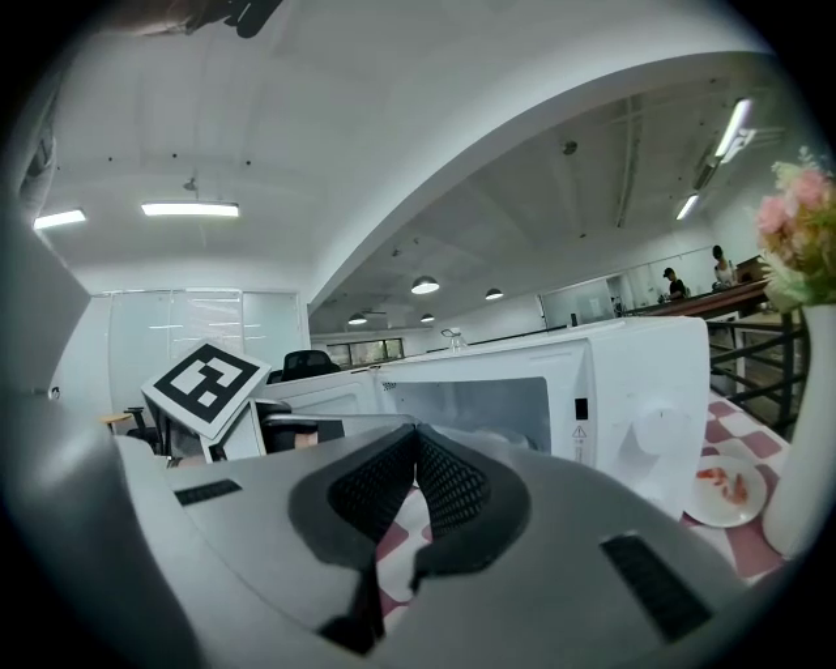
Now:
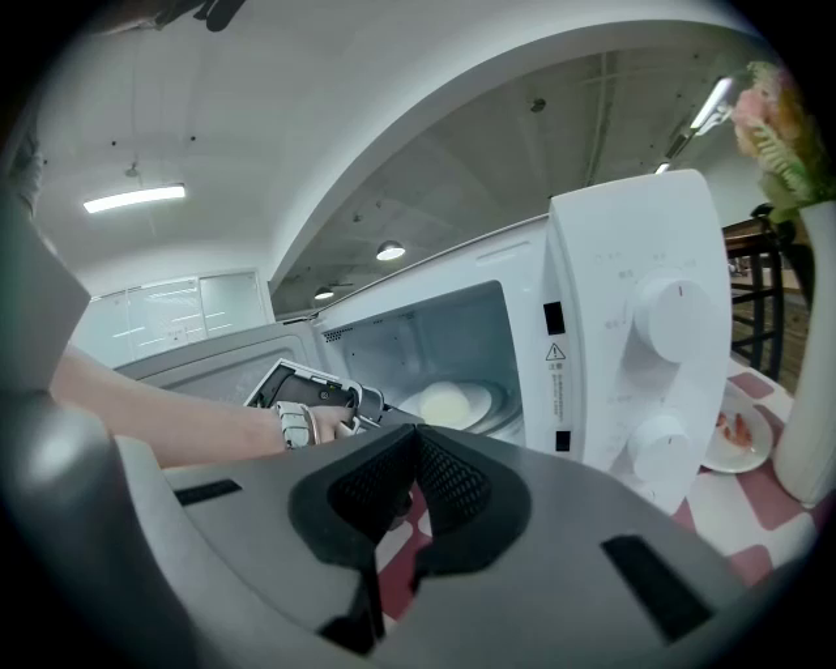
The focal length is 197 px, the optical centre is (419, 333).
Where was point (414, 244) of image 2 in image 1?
[448, 279]
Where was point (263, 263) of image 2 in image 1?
[305, 286]
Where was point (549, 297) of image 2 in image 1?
[579, 394]
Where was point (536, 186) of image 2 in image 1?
[568, 223]
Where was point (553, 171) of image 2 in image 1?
[585, 210]
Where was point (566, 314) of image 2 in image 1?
[590, 408]
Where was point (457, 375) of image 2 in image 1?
[491, 425]
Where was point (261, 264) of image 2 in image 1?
[303, 287]
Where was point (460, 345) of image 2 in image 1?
[496, 397]
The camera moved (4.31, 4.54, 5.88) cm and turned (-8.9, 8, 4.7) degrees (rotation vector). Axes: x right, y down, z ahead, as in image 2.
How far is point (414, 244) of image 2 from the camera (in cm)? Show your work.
Same point in image 1: (448, 279)
Lens distortion: small
With the camera's turn undone = (448, 279) rotated by (8.9, -8, -4.7) degrees = (415, 244)
Disparity in x = 415 - 414 = 1 px, too small to triangulate
Depth ~ 529.1 cm
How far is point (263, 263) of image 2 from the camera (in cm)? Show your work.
Same point in image 1: (305, 286)
Lens distortion: too large to triangulate
Depth ~ 265.3 cm
